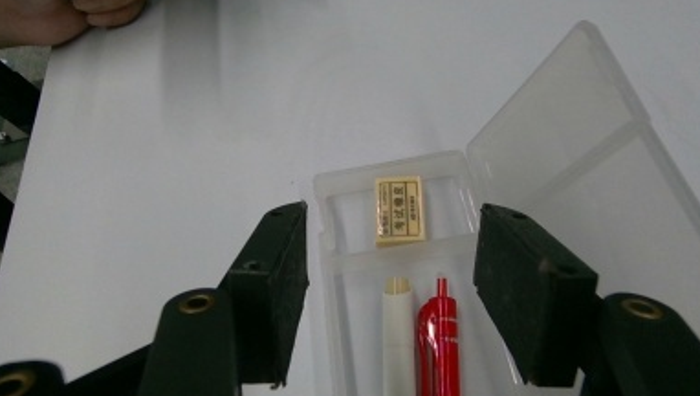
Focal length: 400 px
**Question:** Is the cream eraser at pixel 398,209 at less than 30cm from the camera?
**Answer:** Yes.

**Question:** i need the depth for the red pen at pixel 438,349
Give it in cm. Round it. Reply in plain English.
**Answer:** Approximately 15cm.

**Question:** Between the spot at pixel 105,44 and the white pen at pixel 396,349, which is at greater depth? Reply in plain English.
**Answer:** It's the spot at pixel 105,44.

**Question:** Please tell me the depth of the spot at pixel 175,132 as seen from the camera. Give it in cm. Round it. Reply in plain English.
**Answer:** Close to 24cm.

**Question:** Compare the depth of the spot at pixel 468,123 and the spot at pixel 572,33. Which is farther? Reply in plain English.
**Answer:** Farther: the spot at pixel 468,123

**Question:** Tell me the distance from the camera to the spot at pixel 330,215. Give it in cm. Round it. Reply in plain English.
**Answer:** Close to 20cm.

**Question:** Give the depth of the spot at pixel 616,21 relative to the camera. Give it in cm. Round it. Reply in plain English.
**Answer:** 23cm or so.

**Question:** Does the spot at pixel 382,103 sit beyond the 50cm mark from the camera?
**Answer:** No.

